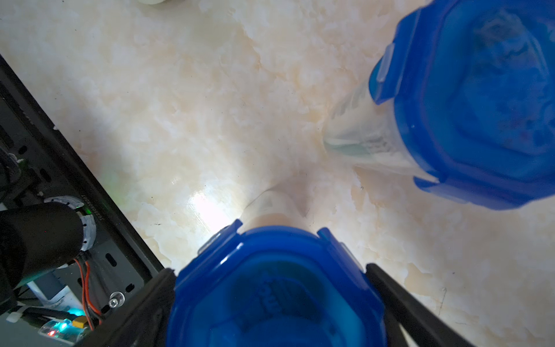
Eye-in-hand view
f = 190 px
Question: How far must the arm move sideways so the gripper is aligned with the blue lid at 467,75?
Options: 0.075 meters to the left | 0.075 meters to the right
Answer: 0.075 meters to the right

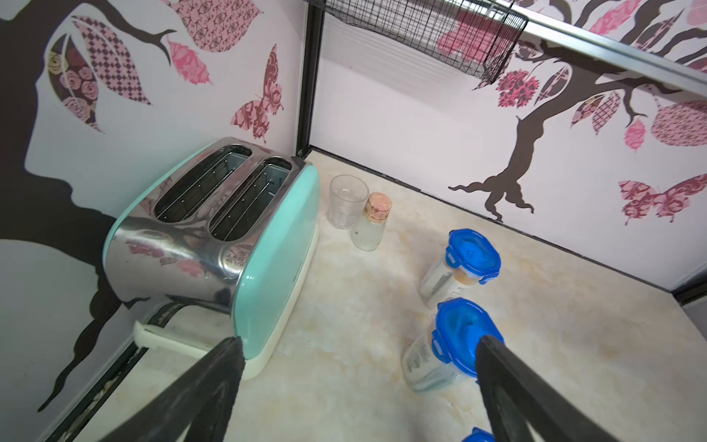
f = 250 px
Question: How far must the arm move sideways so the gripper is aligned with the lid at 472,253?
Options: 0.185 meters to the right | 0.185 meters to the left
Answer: 0.185 meters to the right

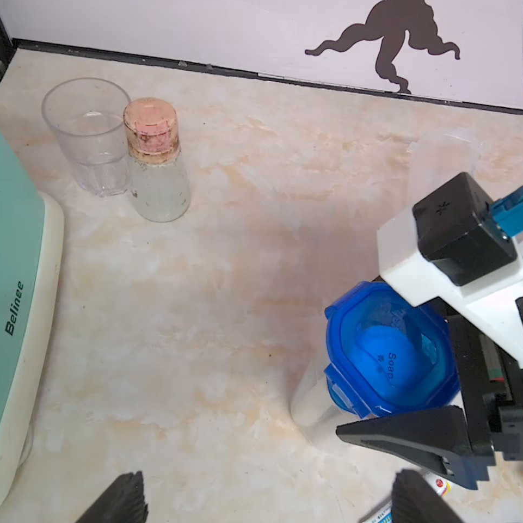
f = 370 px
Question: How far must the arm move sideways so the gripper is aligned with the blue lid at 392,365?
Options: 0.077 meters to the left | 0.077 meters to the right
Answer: 0.077 meters to the right

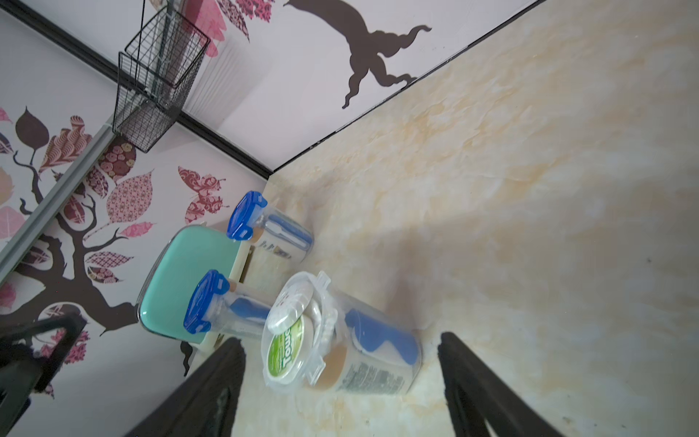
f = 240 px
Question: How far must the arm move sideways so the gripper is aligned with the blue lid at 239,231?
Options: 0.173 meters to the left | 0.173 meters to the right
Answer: 0.173 meters to the left

